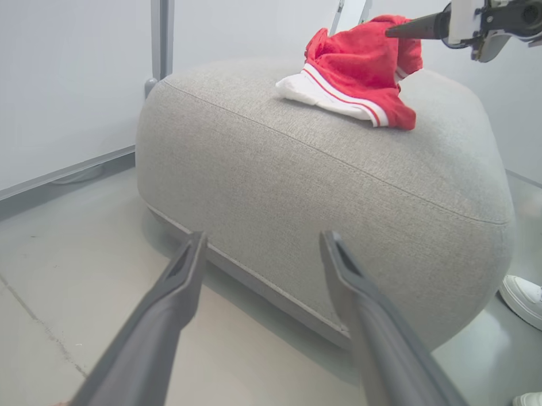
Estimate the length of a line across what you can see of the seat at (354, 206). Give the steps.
Actual size ≈ 54.8 cm
Opposite edges: (138, 190), (515, 218)
Apparent size = √((515 − 138)² + (218 − 190)²) = 378 px
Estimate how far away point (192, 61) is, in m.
0.81
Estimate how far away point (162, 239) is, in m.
0.62
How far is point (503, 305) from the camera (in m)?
0.66
